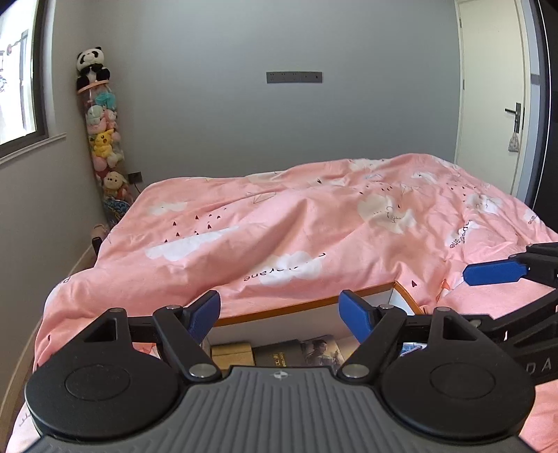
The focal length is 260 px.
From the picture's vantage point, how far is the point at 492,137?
58.80 inches

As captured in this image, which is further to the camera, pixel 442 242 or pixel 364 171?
pixel 364 171

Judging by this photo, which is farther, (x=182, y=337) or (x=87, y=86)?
(x=87, y=86)

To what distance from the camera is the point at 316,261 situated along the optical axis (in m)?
0.476

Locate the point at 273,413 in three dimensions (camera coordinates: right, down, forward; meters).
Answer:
(-0.001, 0.039, 0.046)

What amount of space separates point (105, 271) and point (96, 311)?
0.083 meters

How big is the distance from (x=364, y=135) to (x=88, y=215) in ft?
6.989

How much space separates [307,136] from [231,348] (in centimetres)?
179.3

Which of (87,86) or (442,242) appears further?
(87,86)

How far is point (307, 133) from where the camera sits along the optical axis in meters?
1.850

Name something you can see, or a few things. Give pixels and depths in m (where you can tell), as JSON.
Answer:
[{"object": "pink cloud-print duvet", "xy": [314, 216], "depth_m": 0.555}, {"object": "window", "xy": [17, 70]}, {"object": "white door", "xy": [495, 105]}]

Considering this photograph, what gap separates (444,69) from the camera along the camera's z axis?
63.63 inches

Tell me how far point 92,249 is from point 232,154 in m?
1.221

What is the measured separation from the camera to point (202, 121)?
1.720 metres

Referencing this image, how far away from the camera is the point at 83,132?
133.7 cm

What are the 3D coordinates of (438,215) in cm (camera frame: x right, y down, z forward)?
(49.9, -5.1, 70.5)

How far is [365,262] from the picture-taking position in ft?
1.535

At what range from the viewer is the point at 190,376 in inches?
2.24
